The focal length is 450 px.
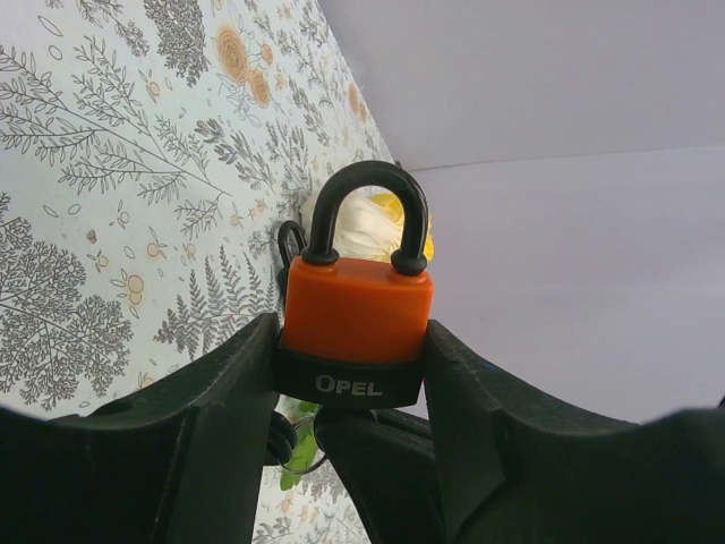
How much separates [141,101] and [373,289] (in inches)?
8.32

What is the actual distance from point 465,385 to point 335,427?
6.6 cm

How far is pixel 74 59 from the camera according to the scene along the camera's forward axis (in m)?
0.215

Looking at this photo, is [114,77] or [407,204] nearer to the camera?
[407,204]

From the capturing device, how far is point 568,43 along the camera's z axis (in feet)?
1.833

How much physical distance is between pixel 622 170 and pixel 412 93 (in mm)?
397

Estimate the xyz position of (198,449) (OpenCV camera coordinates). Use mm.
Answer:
(-26, 30, 75)

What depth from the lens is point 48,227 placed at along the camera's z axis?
0.201 metres

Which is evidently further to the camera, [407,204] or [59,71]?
[59,71]

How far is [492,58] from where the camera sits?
0.593 meters

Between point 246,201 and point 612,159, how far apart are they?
2.283 feet

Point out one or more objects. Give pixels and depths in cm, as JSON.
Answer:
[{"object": "orange padlock", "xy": [357, 312], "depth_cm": 12.4}]

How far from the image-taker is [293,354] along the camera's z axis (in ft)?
0.423

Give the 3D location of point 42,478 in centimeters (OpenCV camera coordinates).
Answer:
(-3.1, 2.0, 4.3)

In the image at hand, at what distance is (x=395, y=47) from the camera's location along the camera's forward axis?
587 millimetres

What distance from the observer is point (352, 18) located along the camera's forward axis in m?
0.547

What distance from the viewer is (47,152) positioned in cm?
20.1

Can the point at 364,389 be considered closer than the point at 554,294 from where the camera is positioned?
Yes
